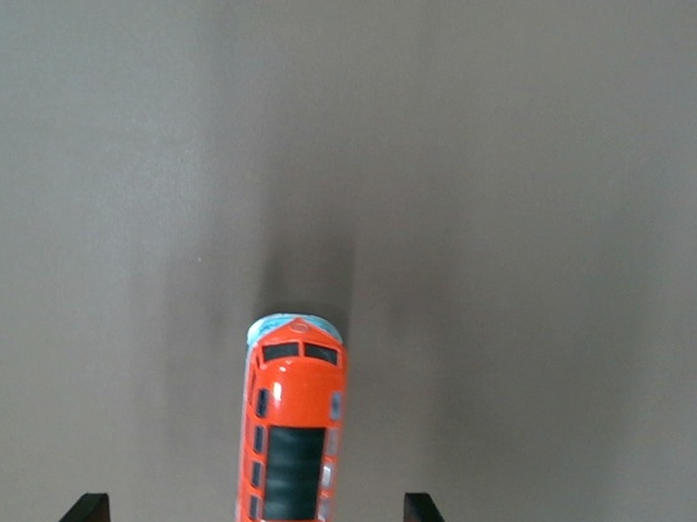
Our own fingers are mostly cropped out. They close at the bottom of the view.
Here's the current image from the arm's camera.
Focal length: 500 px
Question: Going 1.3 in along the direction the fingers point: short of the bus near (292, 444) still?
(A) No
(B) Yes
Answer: (B)

